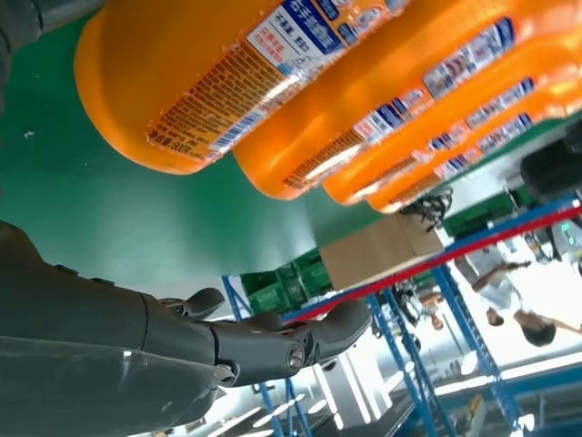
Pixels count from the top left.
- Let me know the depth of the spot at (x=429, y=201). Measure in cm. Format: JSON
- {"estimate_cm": 87.8}
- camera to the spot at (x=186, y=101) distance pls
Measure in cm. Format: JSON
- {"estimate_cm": 16.2}
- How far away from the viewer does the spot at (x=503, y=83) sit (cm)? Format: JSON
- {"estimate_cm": 29.1}
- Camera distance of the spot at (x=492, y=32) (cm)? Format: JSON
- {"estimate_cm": 21.5}
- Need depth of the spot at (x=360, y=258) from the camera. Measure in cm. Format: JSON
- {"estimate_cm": 90.7}
